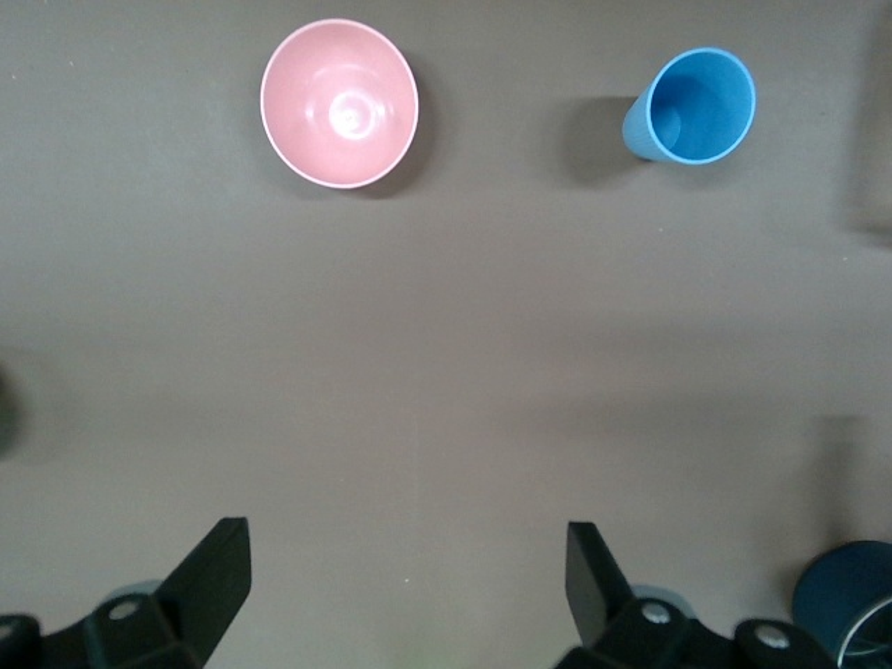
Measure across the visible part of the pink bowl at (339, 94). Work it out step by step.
True size: about 13.5 cm
Edges: (261, 103), (417, 103)
Size in pixels = 417 - 261 = 156 px
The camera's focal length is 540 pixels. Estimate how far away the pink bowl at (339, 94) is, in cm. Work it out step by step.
Depth = focal length * true size / size in pixels = 540 * 13.5 / 156 = 46.7 cm
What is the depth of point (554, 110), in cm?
51.0
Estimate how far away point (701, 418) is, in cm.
57.7
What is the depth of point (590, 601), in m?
0.12
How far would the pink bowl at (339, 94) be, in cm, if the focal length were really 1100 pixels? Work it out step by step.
Depth = focal length * true size / size in pixels = 1100 * 13.5 / 156 = 95.2 cm
